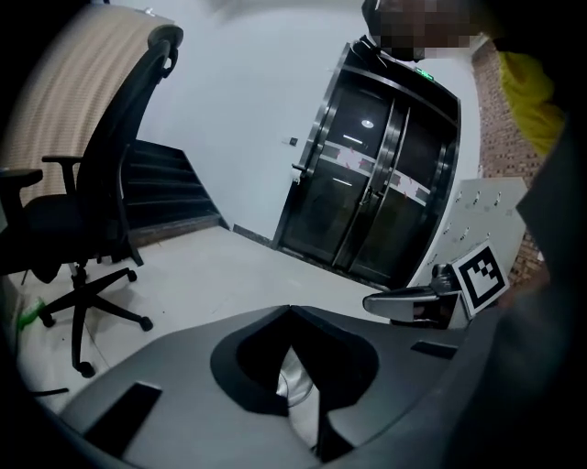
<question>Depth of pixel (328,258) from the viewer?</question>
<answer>About 6.0 ft.</answer>
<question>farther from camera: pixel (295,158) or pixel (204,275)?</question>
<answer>Pixel (295,158).</answer>
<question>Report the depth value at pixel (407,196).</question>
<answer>About 4.7 ft.</answer>
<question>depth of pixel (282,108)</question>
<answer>About 4.4 ft.</answer>
